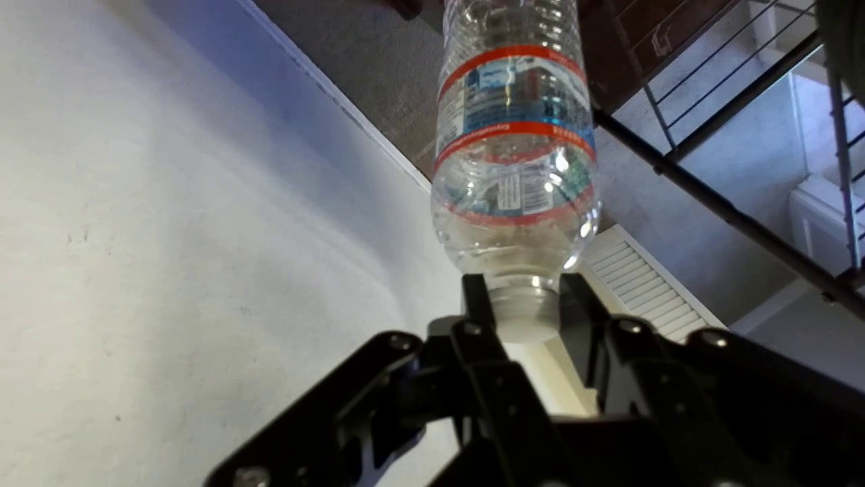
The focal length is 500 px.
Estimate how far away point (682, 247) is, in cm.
224.3
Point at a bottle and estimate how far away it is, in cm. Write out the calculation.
Location: (515, 195)
Endpoints: (434, 171), (595, 171)
Span in pixels = 595 - 434 = 161 px
True span ≈ 5.9 cm
Distance = focal length × true span / span in pixels = 500 × 5.9 / 161 = 18.3 cm
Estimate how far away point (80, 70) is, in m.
0.376
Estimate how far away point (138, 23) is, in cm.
52.6
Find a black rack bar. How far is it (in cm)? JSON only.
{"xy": [839, 291], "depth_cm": 32.0}
